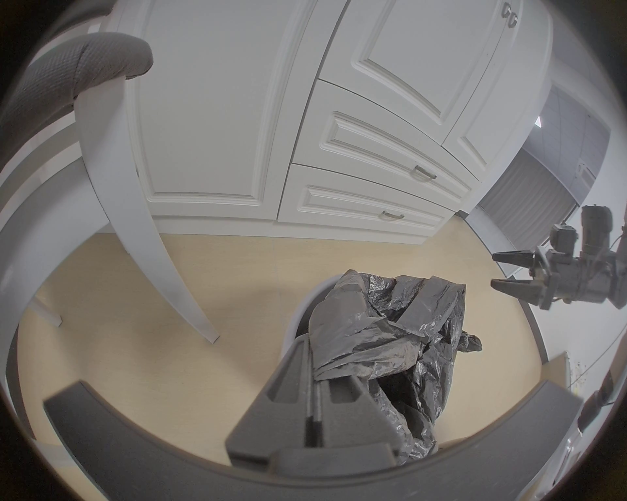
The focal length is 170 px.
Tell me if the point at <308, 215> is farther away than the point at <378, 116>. yes
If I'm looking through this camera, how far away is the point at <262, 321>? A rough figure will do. 15 inches
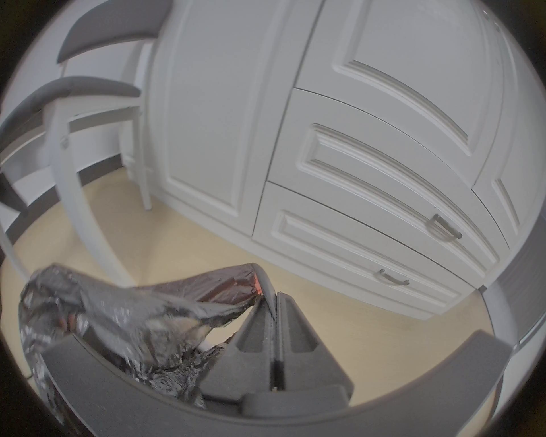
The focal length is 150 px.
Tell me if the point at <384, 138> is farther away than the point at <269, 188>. no
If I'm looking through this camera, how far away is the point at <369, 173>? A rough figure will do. 9 inches
